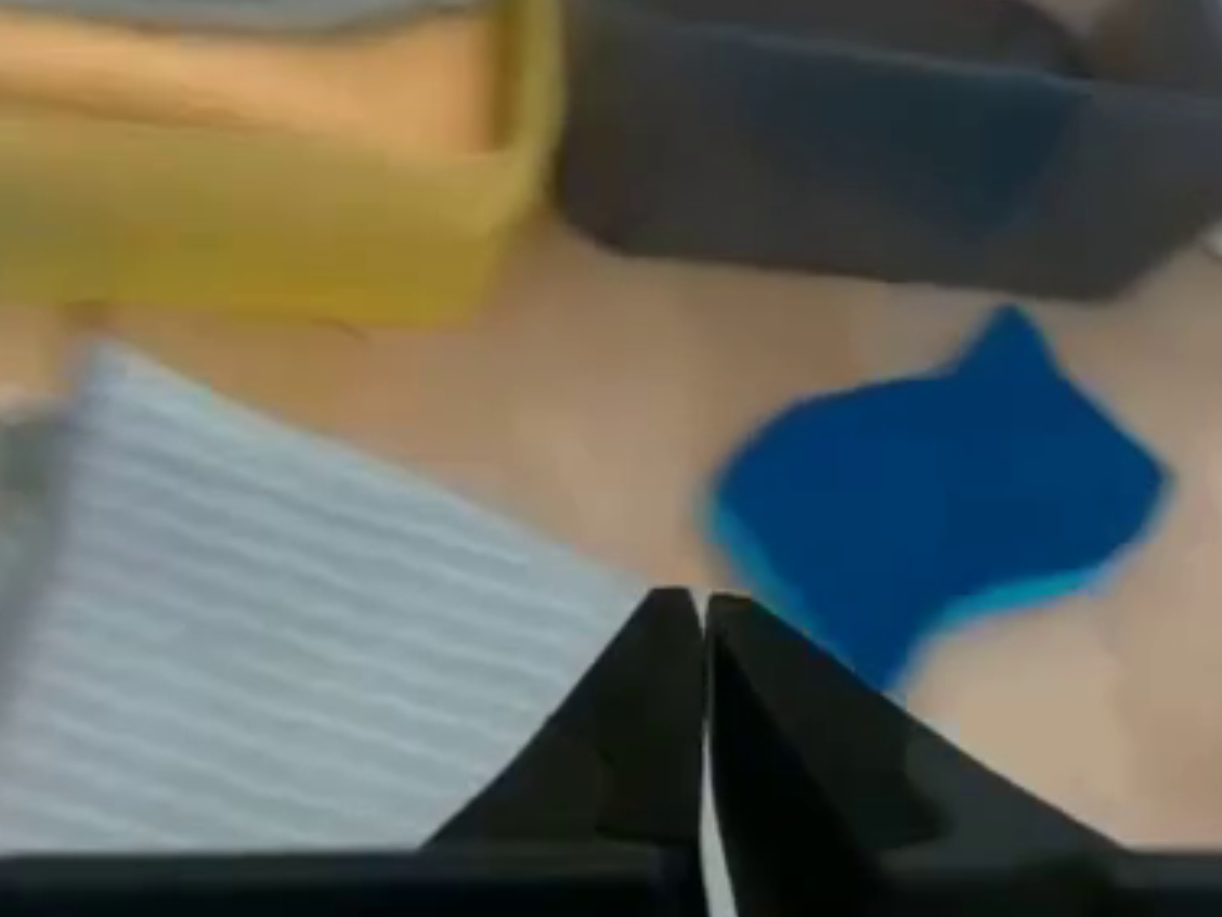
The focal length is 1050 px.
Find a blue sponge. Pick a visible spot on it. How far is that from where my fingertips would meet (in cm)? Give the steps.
Where the fingertips would meet: at (702, 633), depth: about 10.9 cm
Blue sponge: at (937, 495), depth: about 24.5 cm
Ahead = object depth - fingertip depth = 24.5 - 10.9 = 13.6 cm
Right of the fingertips: about 6.8 cm
Down from the fingertips: about -0.9 cm
Distance = sqrt(ahead^2 + right^2 + down^2) = sqrt(13.6^2 + 6.8^2 + (-0.9)^2) = 15.2 cm
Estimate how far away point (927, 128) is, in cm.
22.9
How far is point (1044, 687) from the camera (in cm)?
24.4
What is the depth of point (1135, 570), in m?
0.262
